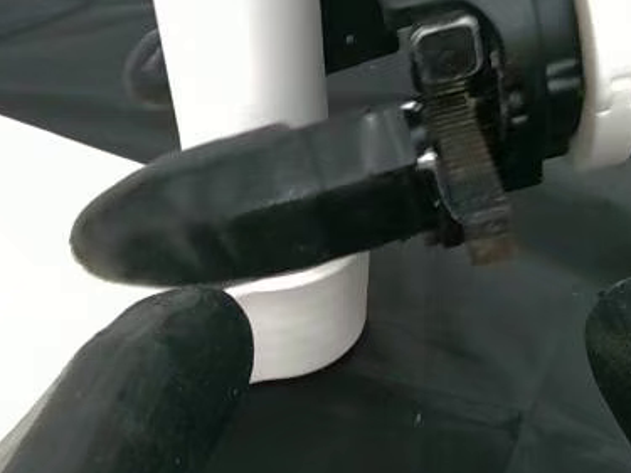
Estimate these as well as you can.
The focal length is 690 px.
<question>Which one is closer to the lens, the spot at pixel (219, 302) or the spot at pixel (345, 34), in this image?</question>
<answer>The spot at pixel (219, 302), I think.</answer>
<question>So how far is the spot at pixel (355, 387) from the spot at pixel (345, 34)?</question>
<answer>My estimate is 9.3 centimeters.</answer>
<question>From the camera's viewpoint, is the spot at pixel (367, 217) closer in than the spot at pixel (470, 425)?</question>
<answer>Yes.</answer>
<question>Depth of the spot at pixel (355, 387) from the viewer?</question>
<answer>About 18.7 centimeters from the camera.</answer>
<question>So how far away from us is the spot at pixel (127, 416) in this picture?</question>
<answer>It's 6.6 centimeters away.</answer>
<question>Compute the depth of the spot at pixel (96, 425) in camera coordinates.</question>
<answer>About 6.4 centimeters from the camera.</answer>
